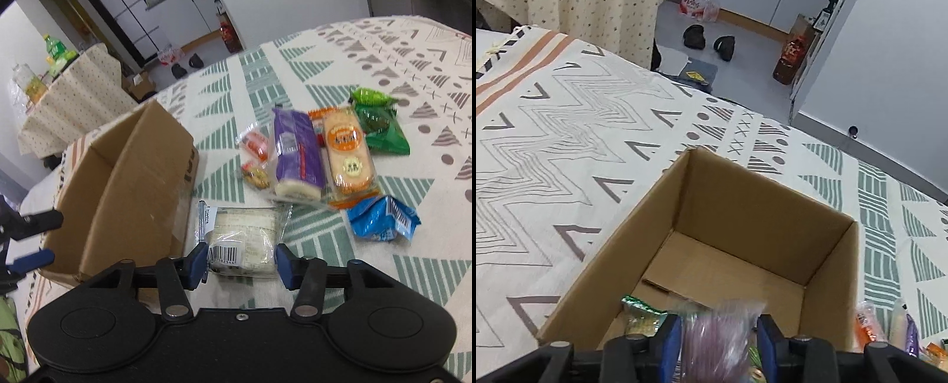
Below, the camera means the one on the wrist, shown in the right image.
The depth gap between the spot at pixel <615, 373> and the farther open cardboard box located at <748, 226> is 23 cm.
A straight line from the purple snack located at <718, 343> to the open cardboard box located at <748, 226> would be 18 cm long.
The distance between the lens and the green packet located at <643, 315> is 24 cm.
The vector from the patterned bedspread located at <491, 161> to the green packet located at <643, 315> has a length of 25 cm.
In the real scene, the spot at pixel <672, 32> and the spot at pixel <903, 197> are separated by 179 cm, point to point.
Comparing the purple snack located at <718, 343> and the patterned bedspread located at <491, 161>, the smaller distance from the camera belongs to the purple snack.
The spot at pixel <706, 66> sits 165 cm from the camera.
